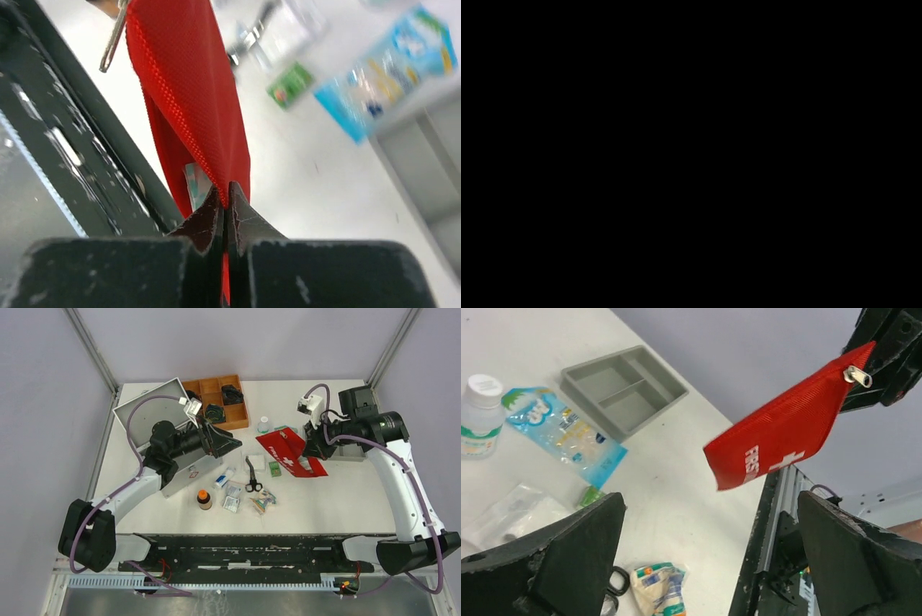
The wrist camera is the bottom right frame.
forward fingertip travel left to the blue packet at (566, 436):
8.4 inches
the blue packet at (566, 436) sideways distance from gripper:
left 8.0 inches
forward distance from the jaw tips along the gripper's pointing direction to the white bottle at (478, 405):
5.8 inches
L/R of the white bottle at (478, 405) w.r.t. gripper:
left
